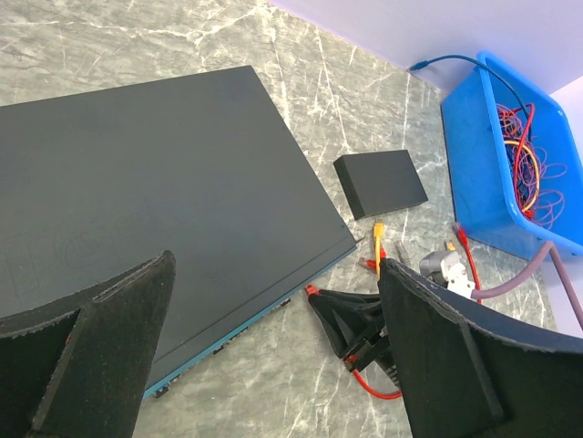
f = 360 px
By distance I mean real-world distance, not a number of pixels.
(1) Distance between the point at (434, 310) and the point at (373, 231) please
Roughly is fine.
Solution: ~459 mm
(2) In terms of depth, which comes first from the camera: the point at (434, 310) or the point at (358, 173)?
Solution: The point at (434, 310)
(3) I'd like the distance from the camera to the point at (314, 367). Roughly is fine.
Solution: ~432 mm
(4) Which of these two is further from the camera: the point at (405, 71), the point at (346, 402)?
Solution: The point at (405, 71)
